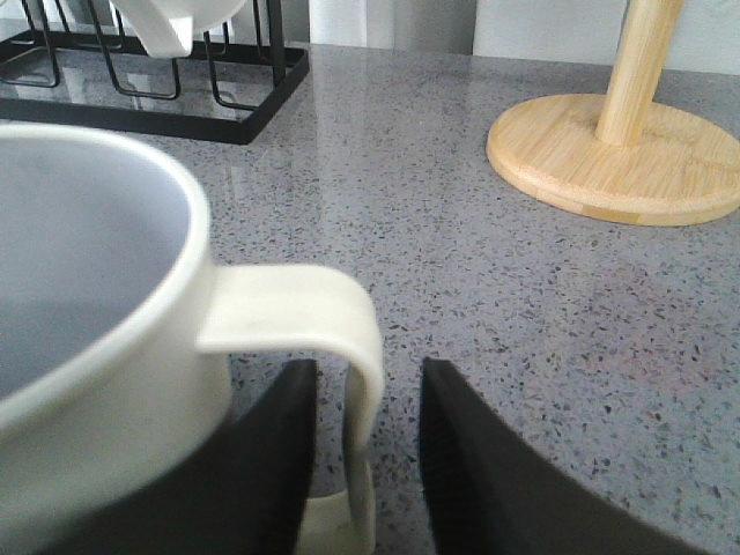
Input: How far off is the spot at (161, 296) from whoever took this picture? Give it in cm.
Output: Relative to the camera, the spot at (161, 296) sits at a depth of 7.2 cm.
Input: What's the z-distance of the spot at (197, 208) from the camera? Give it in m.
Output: The distance between the lens and the spot at (197, 208) is 0.088 m.
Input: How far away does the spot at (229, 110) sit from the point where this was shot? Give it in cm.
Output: The camera sees the spot at (229, 110) at a depth of 34.9 cm.
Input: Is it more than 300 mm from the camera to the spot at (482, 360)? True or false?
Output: false
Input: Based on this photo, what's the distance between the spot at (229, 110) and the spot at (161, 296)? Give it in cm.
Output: A straight line from the spot at (229, 110) to the spot at (161, 296) would be 29.9 cm long.
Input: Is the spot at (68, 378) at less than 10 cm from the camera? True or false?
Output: true
